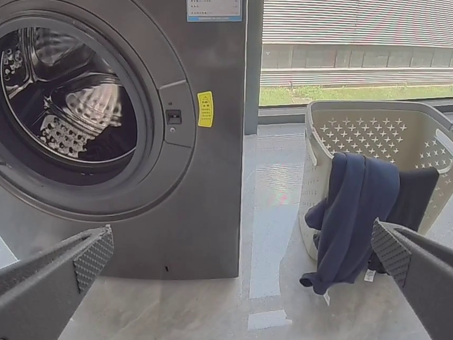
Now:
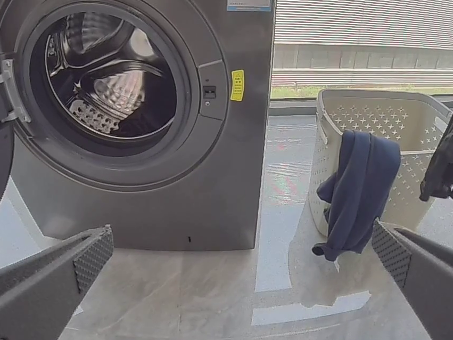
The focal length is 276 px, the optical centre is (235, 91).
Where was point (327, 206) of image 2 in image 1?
[316, 233]
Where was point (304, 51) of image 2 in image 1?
[299, 51]
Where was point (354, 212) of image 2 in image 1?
[347, 240]
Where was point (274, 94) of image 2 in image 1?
[265, 100]
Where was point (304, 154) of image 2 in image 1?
[296, 164]
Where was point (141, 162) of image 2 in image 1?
[105, 191]
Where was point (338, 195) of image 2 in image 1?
[328, 224]
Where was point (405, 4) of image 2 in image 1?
[401, 5]
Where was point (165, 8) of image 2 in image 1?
[116, 20]
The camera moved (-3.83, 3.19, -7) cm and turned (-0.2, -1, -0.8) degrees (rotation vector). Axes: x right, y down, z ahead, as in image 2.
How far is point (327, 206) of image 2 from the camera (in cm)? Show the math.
In image 1: (316, 233)
Lens distortion: too large to triangulate
Depth by eye ~ 64.2 cm
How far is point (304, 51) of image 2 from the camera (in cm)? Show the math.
In image 1: (299, 51)
Lens distortion: small
With the camera's turn undone = (299, 51) rotated by (0.2, 1, 0.8) degrees = (305, 51)
Parallax in x = 305 - 304 = 1 px, too small to triangulate
Depth by eye ~ 128.8 cm
